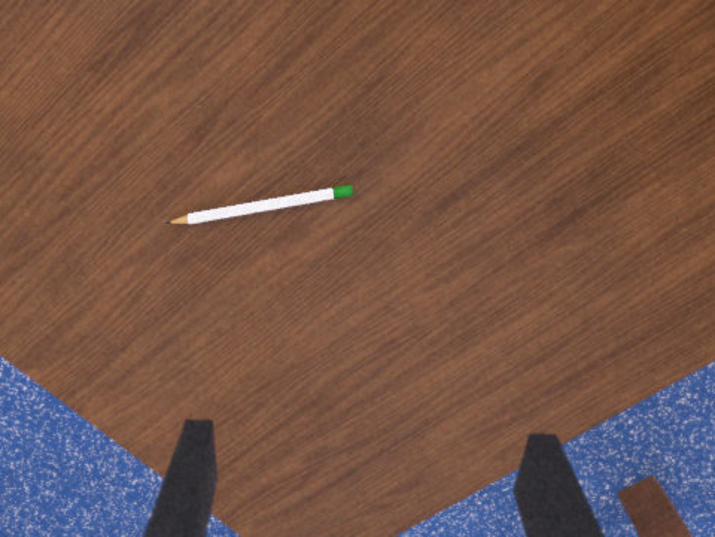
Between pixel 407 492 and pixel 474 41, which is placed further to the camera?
pixel 407 492

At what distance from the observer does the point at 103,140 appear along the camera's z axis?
1.274ft

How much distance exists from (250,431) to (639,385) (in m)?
0.313

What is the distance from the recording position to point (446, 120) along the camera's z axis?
15.50 inches

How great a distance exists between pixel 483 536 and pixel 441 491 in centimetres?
138.3

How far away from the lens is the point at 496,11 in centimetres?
36.5

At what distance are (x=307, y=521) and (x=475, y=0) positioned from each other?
44.7 cm

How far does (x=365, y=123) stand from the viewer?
39.2 cm

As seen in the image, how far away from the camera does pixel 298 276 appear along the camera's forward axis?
0.441 m

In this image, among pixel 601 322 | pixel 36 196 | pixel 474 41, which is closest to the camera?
pixel 474 41

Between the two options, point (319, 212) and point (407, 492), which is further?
point (407, 492)

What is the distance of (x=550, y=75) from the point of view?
38.4 centimetres

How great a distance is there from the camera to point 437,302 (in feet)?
1.496

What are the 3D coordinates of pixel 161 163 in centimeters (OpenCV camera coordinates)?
(-12.9, -6.9, 39.7)

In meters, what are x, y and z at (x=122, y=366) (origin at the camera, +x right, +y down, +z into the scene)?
(-0.184, 0.076, 0.471)

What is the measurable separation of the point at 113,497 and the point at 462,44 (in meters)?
1.666

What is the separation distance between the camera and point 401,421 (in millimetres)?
508
